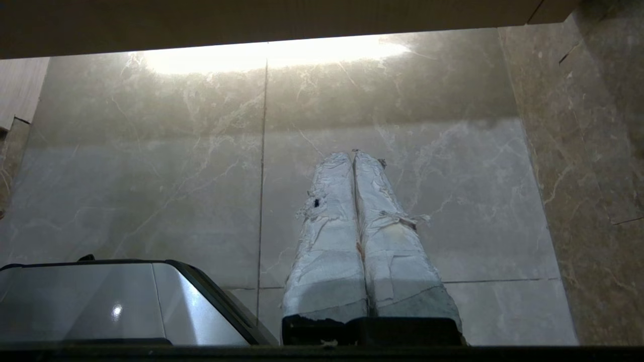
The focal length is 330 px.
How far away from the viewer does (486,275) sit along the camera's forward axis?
60.5cm

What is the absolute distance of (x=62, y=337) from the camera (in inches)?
15.04

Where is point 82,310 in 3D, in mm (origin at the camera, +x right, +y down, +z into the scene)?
(-294, 155, 390)

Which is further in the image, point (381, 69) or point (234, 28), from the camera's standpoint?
point (381, 69)

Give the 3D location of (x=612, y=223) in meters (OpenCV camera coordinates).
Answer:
(0.434, 0.060, 0.483)

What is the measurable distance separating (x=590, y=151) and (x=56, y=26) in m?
0.877

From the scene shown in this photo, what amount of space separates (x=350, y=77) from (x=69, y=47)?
55.0 centimetres

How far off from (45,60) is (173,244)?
0.629 metres

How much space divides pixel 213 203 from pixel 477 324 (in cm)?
56.2

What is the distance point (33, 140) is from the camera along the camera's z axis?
764 millimetres

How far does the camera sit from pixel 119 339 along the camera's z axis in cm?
38.4

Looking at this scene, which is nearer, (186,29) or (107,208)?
(186,29)

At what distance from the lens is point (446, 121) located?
714mm

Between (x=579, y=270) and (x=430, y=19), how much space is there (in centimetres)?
49.9

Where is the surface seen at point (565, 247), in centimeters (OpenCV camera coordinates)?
(44.3, 11.7, 58.9)

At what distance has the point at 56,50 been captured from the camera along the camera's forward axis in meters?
0.558

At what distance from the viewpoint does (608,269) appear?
1.625ft

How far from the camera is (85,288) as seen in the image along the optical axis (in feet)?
1.309

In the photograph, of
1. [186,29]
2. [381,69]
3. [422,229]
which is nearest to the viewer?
[186,29]

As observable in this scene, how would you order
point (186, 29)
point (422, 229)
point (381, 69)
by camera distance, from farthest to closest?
point (381, 69) > point (422, 229) > point (186, 29)

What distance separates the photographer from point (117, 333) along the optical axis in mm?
382

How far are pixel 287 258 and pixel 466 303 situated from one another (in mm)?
347

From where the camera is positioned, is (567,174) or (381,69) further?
(381,69)
